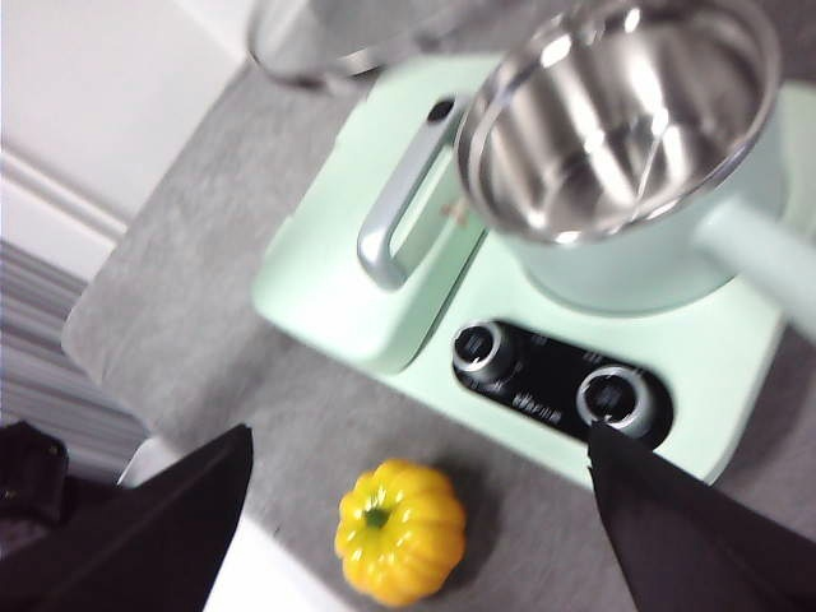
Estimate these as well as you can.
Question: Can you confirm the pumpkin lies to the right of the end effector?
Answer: No

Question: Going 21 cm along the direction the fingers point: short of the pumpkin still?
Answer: No

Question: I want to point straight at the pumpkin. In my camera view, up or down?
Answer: down

